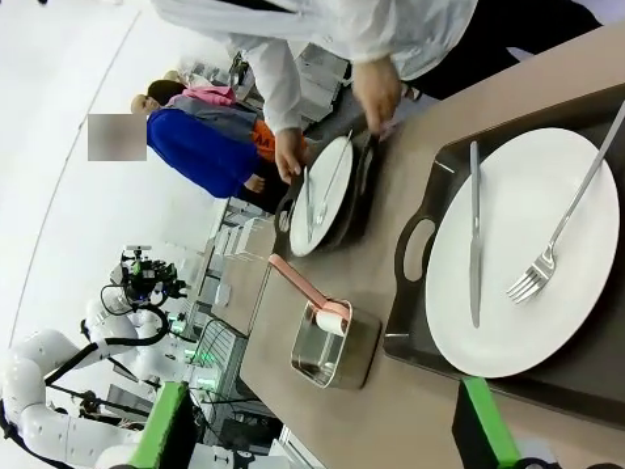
Operator: How far into the scene is the spot at (117, 296), counting from the camera in cm?
Robot: 123 centimeters.
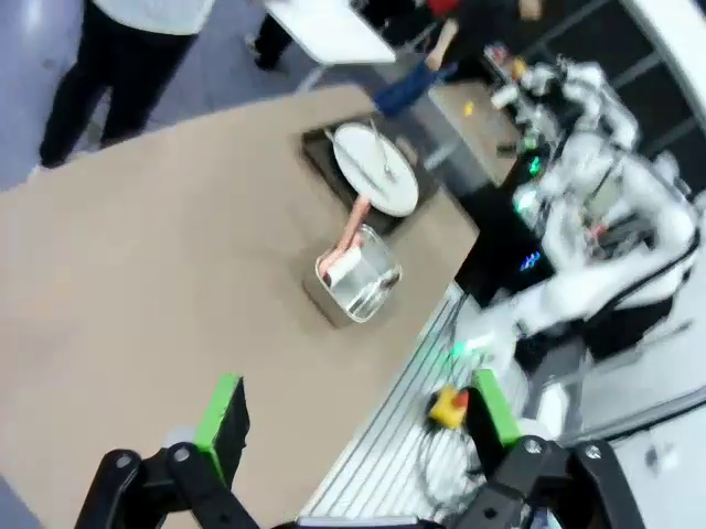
Operator: How far into the scene is the spot at (627, 33), counting from the camera in cm?
Robot: 303 centimeters.
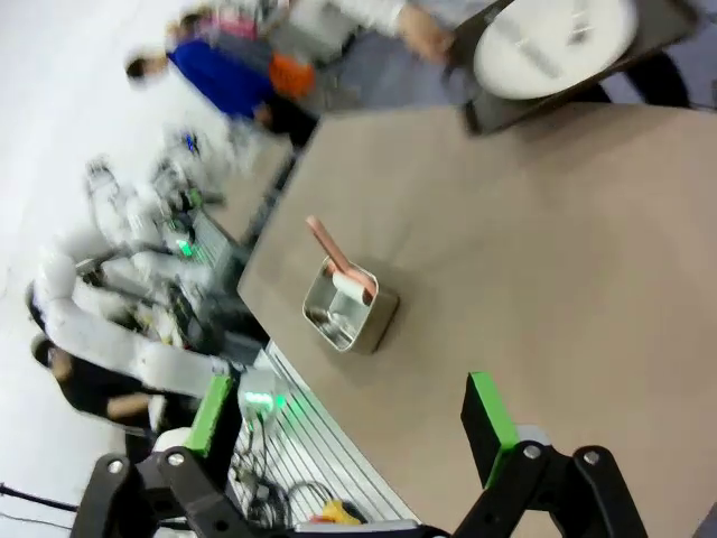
Operator: How far into the scene is the spot at (248, 197), counting from the camera in cm?
Robot: 214 centimeters.
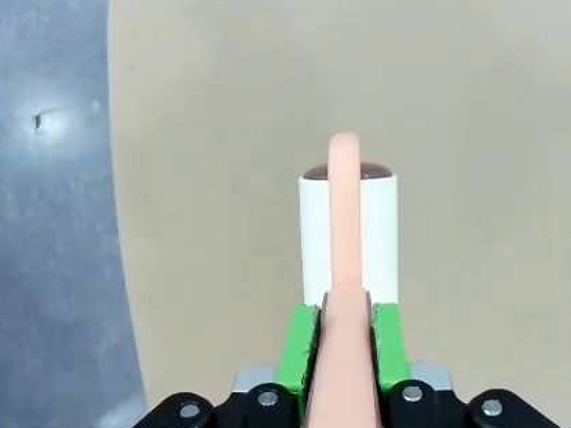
Operator: How far into the scene is the spot at (8, 227), counting from the camera in cm?
Robot: 128 centimeters.
